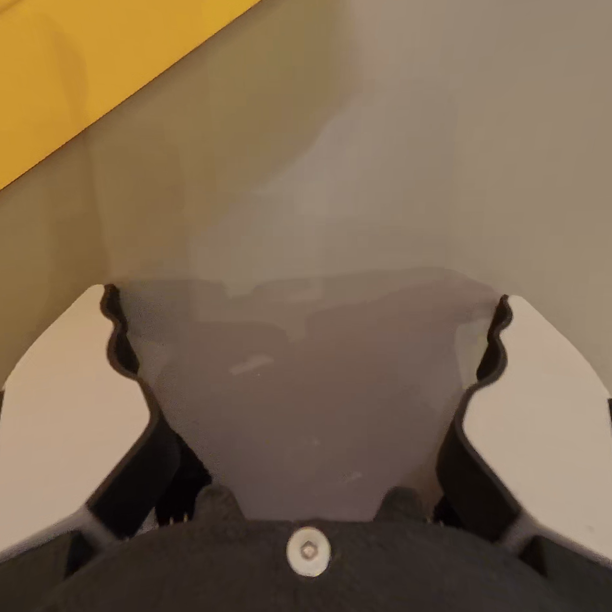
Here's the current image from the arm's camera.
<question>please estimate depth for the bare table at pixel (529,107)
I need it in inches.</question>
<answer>about 5.7 inches</answer>
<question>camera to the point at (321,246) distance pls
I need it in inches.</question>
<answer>about 5.4 inches</answer>
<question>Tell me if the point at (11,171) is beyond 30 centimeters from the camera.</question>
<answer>nope</answer>
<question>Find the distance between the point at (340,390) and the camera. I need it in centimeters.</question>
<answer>about 13.0 centimeters</answer>
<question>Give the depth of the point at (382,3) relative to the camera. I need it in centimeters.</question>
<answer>about 14.9 centimeters</answer>
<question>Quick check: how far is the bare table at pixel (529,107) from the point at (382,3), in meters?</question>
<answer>about 0.074 meters</answer>
